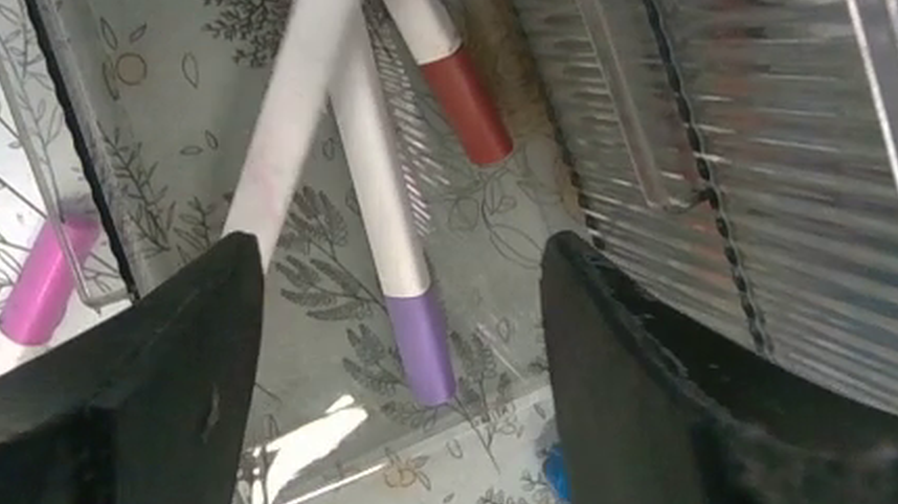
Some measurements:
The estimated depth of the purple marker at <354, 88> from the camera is 21.7 cm.
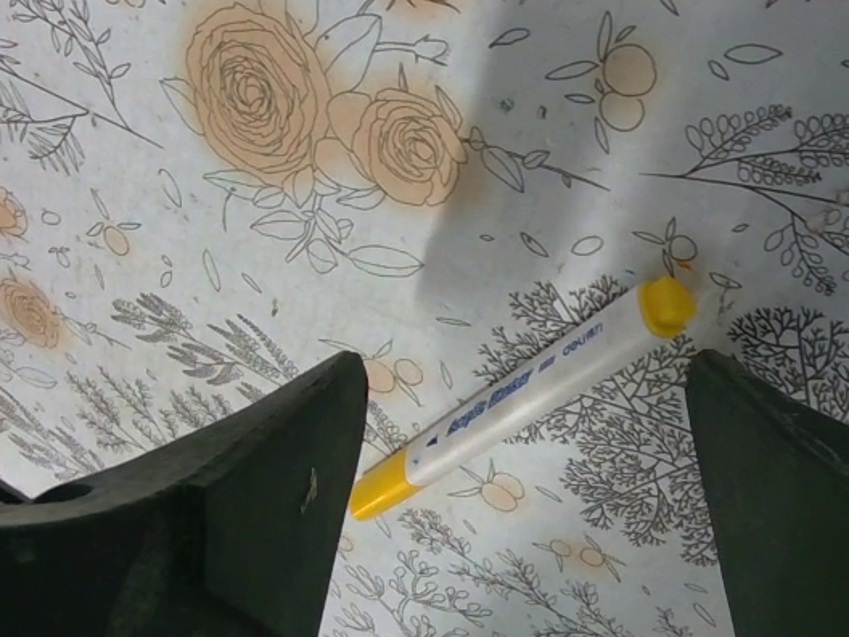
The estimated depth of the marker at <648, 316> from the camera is 13.9 cm.
